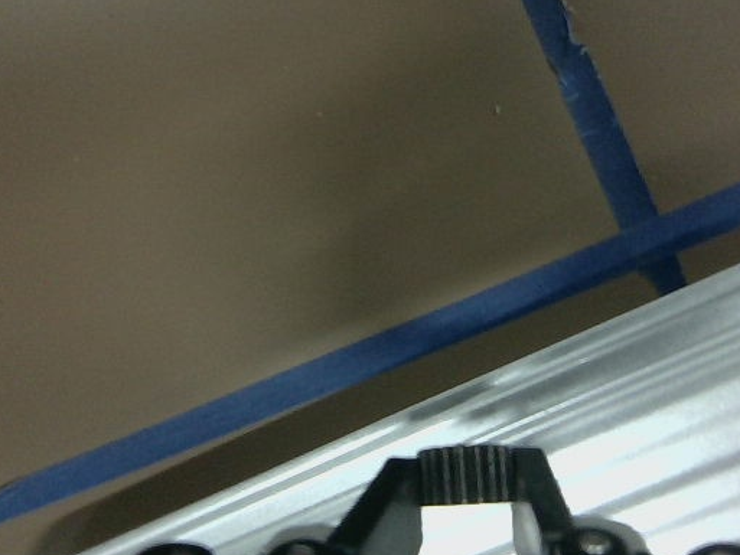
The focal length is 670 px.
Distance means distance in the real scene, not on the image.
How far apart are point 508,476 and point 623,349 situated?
1.83 inches

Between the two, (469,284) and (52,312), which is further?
(52,312)

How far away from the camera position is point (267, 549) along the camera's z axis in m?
0.12

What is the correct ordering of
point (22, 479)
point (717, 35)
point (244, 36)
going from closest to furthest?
point (717, 35)
point (244, 36)
point (22, 479)

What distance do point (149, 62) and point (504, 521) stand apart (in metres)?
0.15

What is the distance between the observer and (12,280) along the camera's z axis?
7.89 inches

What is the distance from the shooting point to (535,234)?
0.557 ft

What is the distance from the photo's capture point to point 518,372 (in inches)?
6.60

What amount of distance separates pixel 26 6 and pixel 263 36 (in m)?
0.07

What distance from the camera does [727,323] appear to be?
159mm

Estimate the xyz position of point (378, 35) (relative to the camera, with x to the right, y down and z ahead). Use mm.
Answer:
(2, -64, 175)

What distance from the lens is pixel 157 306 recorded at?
0.19 metres

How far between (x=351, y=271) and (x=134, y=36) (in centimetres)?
9.0

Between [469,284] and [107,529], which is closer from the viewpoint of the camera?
[469,284]

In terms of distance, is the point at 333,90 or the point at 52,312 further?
the point at 52,312

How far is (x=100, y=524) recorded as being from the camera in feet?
0.65

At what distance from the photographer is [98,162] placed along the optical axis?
7.59 inches

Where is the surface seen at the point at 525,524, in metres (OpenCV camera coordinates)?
(0.028, 0.045, 0.122)

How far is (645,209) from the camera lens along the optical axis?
164mm

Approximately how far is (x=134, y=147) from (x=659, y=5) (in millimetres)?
144

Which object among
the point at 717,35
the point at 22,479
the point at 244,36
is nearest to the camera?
the point at 717,35

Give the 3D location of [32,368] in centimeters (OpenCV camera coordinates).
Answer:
(-9.7, 2.6, 20.1)

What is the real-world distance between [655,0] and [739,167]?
4.6cm
